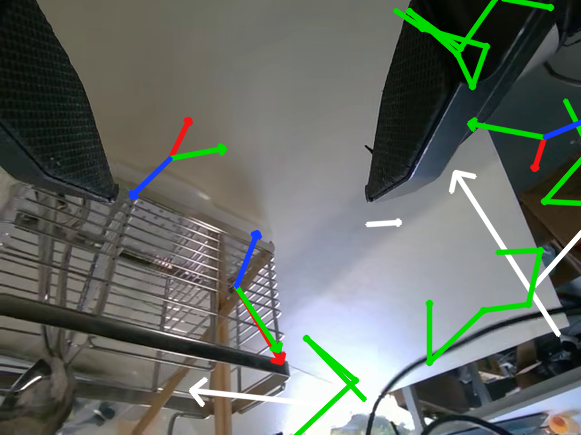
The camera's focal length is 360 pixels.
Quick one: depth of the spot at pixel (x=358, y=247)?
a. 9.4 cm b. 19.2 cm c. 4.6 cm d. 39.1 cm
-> d.
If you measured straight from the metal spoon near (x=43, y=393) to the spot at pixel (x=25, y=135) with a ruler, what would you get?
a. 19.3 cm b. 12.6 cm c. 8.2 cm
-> a.
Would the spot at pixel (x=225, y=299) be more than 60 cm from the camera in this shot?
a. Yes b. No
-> b.
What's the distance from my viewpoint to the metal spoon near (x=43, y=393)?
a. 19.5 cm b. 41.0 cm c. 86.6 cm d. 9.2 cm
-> a.
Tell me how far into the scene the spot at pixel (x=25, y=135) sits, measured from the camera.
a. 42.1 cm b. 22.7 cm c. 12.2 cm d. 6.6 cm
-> d.
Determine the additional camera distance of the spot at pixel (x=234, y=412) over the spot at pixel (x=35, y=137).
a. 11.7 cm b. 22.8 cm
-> b.
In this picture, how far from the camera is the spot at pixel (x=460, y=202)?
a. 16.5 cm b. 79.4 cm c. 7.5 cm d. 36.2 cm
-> d.
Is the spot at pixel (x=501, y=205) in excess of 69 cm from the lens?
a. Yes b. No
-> b.
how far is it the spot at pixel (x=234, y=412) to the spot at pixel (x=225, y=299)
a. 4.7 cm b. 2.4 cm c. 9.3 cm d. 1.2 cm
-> c.
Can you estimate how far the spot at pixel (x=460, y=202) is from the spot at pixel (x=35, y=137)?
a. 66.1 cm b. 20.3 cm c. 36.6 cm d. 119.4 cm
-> c.
